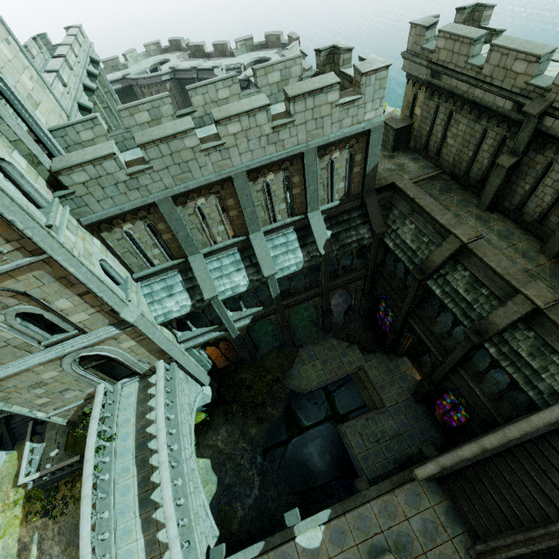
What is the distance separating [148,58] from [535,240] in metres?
51.0

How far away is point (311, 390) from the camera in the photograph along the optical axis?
19922 mm

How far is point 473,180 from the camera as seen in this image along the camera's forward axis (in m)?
14.3

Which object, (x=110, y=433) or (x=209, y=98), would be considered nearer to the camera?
(x=209, y=98)

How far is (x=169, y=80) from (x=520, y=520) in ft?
158

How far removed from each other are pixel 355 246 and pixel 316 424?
12.1 metres

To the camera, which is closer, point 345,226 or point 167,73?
point 345,226

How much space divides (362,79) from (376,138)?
2.68 m

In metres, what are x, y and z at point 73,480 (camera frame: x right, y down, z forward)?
(-13.03, 12.75, 17.70)

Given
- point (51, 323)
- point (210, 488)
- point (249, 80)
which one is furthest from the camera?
point (249, 80)

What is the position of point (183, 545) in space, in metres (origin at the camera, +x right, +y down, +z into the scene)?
(-3.51, 9.77, 10.27)

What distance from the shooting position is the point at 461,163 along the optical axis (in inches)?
576

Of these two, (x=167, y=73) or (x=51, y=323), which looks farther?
(x=167, y=73)

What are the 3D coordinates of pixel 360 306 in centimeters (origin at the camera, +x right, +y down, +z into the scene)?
(631, 208, 2184)

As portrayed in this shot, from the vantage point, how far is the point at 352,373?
20.2 meters

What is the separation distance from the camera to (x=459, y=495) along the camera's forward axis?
416 inches

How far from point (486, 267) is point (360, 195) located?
6674 millimetres

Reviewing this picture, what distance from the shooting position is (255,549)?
10.7 metres

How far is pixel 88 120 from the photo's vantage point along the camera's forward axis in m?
11.3

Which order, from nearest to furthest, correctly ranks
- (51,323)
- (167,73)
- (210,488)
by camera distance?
(51,323), (210,488), (167,73)

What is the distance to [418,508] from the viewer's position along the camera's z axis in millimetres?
10695

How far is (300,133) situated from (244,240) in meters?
5.65

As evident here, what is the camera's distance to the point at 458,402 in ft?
49.7
